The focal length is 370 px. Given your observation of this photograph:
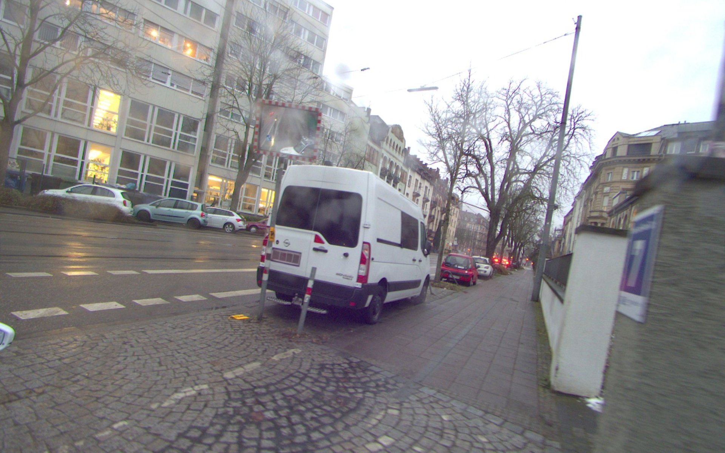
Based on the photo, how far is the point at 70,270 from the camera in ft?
21.2

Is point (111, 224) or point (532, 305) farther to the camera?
point (111, 224)

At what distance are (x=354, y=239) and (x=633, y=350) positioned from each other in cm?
573

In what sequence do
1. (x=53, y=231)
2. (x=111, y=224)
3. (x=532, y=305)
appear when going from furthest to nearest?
(x=111, y=224)
(x=532, y=305)
(x=53, y=231)

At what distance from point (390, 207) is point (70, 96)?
110 feet

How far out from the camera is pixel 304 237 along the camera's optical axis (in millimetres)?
6098

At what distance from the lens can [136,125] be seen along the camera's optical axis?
3174cm

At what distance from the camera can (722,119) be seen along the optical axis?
1.73 m

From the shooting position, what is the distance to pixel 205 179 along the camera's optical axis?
34988 millimetres

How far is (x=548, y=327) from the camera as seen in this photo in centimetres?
850

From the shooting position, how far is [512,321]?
9.18 m

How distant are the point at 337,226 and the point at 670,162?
15.2ft

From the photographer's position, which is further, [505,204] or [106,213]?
[505,204]

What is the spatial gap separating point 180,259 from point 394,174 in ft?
190

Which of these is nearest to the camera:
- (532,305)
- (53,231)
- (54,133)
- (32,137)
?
(53,231)

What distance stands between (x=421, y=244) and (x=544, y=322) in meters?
4.01

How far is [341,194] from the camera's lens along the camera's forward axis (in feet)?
18.9

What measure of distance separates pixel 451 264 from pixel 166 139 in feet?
92.8

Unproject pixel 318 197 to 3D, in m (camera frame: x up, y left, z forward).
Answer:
(0.59, 0.73, 5.92)

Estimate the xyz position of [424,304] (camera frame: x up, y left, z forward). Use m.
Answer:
(-1.69, -1.57, 9.61)

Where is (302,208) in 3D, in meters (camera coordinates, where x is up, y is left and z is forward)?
(0.42, 0.97, 5.87)

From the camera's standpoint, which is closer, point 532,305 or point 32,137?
point 532,305

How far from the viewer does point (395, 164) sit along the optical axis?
218ft
